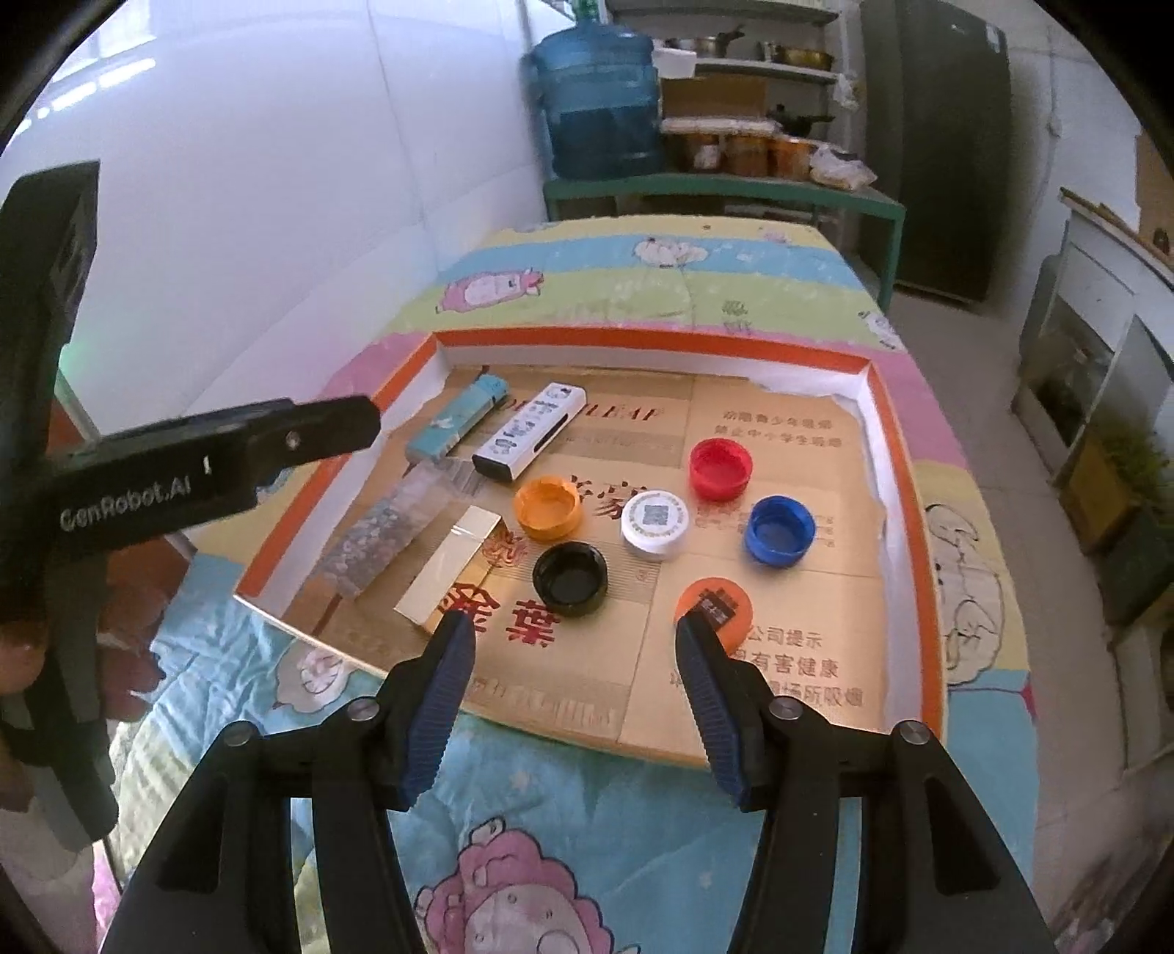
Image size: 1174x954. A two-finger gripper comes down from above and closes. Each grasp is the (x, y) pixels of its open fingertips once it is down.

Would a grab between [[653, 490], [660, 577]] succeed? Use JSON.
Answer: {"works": true}

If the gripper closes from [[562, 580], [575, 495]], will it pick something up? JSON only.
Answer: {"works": false, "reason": "misses"}

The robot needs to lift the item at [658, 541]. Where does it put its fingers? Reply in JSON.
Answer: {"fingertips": [[598, 531], [712, 530]]}

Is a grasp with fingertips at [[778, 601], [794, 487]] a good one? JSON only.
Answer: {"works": true}

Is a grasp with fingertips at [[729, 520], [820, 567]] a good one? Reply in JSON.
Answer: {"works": true}

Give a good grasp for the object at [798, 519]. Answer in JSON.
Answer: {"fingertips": [[724, 517], [831, 556]]}

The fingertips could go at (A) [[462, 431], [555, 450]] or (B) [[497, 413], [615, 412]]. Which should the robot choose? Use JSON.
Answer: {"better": "B", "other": "blocked"}

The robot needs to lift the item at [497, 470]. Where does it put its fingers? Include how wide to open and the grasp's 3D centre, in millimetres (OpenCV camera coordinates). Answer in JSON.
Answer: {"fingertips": [[477, 436], [579, 456]], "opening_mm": 64, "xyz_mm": [-29, -30, 241]}

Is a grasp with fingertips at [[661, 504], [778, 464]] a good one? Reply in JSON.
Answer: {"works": false, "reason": "blocked"}

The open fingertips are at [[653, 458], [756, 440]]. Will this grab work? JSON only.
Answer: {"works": false, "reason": "slips"}

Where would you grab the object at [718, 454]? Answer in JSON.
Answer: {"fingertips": [[666, 469], [772, 485]]}

